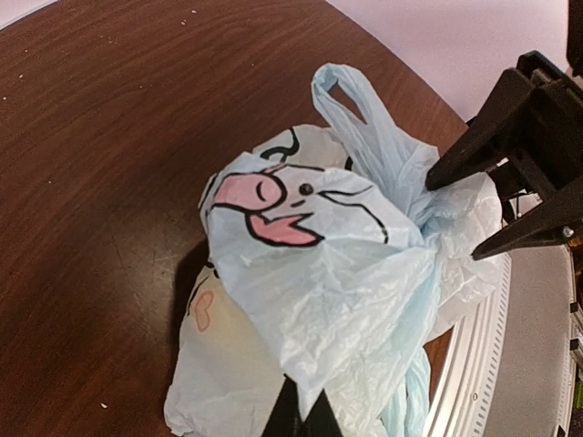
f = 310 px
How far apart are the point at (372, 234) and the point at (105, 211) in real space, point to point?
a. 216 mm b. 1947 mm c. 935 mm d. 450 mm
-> a.
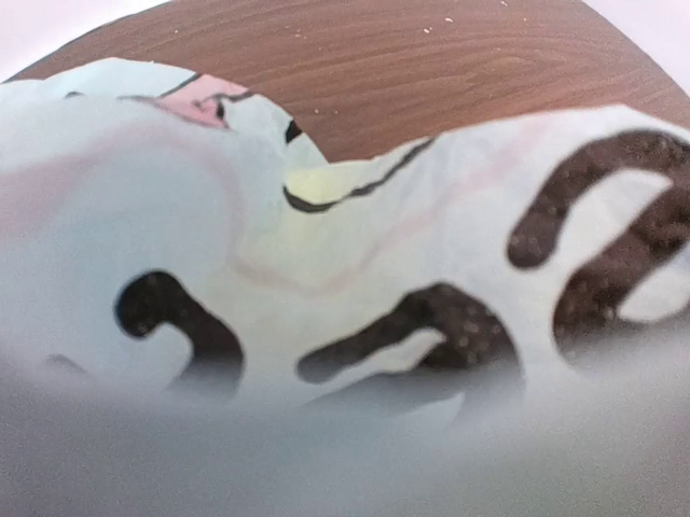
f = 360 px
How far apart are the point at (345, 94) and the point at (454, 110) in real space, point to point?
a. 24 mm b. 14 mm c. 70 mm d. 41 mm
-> c.
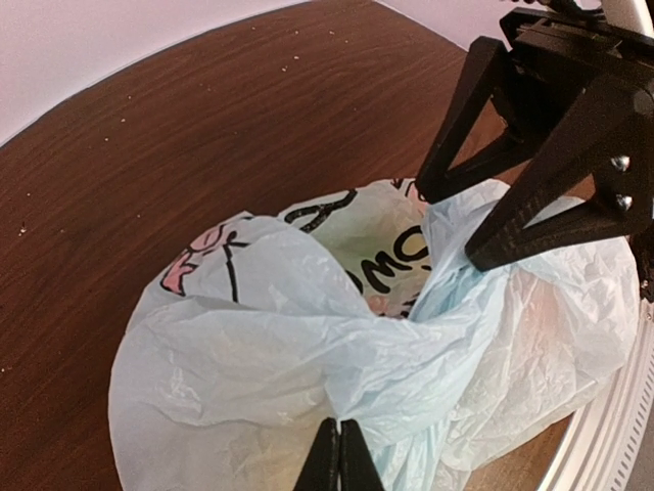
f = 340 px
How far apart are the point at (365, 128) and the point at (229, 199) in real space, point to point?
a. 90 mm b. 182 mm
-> b.
